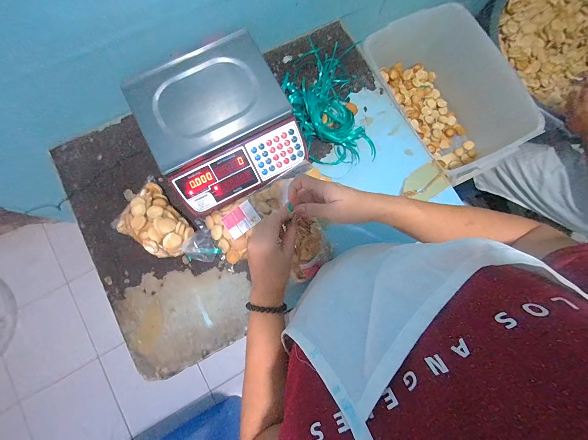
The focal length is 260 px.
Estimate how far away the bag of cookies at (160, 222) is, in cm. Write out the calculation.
Edges: (128, 189), (209, 262)
Actual span ≈ 22.8 cm
Apparent span = sqrt((209 - 128)^2 + (262 - 189)^2) = 109 px
Depth = focal length * actual span / apparent span = 260 * 22.8 / 109 = 54.4 cm
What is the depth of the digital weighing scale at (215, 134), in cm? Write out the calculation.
Edges: (183, 54), (253, 192)
Actual span ≈ 33.5 cm
Apparent span = sqrt((253 - 183)^2 + (192 - 54)^2) = 155 px
Depth = focal length * actual span / apparent span = 260 * 33.5 / 155 = 56.2 cm
